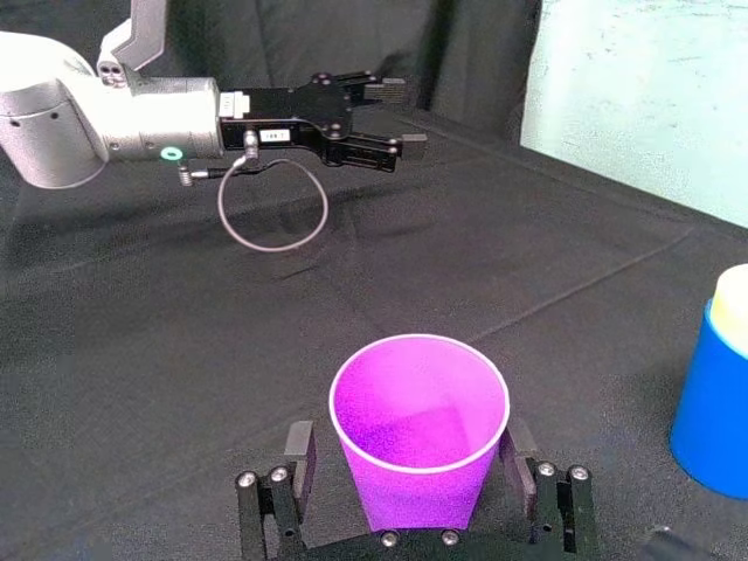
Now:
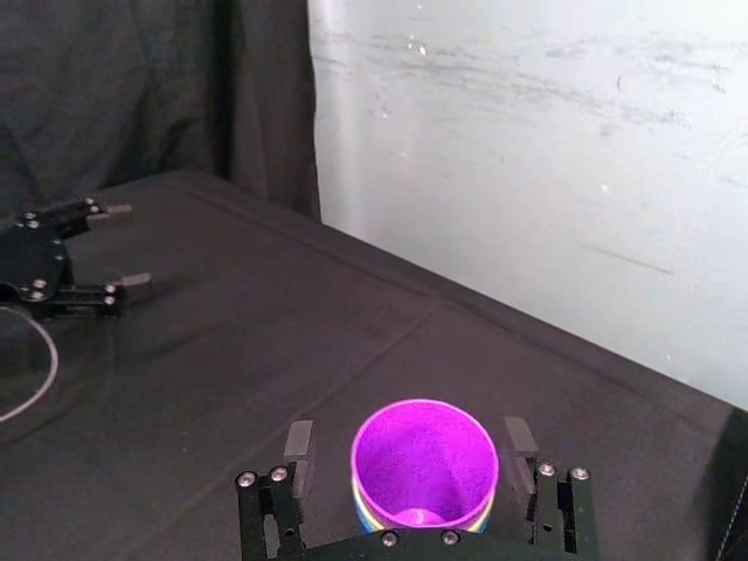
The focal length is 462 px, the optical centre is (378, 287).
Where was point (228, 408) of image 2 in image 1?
[473, 285]
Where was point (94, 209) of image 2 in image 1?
[372, 79]
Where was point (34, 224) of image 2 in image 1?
[326, 82]
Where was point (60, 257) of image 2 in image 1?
[349, 109]
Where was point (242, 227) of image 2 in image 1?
[457, 148]
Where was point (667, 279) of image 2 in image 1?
out of view
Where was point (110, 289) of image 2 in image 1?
[393, 141]
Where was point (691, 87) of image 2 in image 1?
out of view
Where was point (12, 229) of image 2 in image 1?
[309, 84]
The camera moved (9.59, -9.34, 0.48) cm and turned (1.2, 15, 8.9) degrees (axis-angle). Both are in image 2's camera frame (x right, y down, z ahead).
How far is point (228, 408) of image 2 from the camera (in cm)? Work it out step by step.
In image 1: (473, 285)
Lens distortion: small
Without the rotation = (473, 285) rotated by (-1.2, -15, -8.9) degrees = (351, 290)
Parallax in x = 351 - 228 = 123 px
Pixels from centre = 351 - 378 = -27 px
Depth = (focal length * move right - pixels from centre * move ahead) / parallax = (462 * 9.59 - (-27) * 0.48) / 123 = (4430.58 - (-12.96)) / 123 = 4443.54 / 123 = 36.1 cm
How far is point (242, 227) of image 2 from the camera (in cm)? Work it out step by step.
In image 1: (457, 148)
Lens distortion: small
Without the rotation = (457, 148) rotated by (-1.2, -15, -8.9) degrees = (314, 158)
Parallax in x = 314 - 242 = 72 px
Pixels from centre = 314 - 378 = -64 px
Depth = (focal length * move right - pixels from centre * move ahead) / parallax = (462 * 9.59 - (-64) * 0.48) / 72 = (4430.58 - (-30.72)) / 72 = 4461.3 / 72 = 62.0 cm
